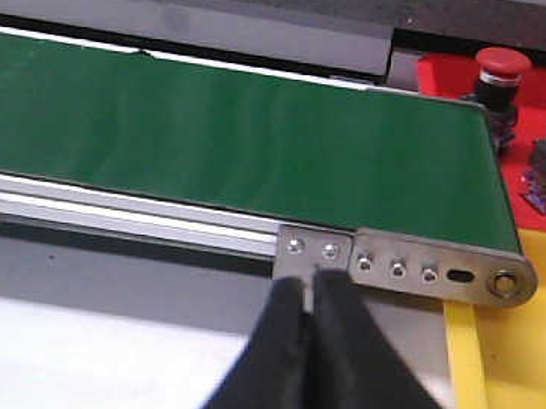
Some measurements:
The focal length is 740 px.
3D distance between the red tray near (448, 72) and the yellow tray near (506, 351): 12.0 in
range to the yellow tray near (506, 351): 14.7 in
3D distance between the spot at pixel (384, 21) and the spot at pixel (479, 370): 13.6 in
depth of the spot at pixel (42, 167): 13.4 in
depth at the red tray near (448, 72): 24.2 in
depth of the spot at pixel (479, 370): 12.6 in
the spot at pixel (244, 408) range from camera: 3.1 in
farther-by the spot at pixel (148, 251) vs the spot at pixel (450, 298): 3.1 in
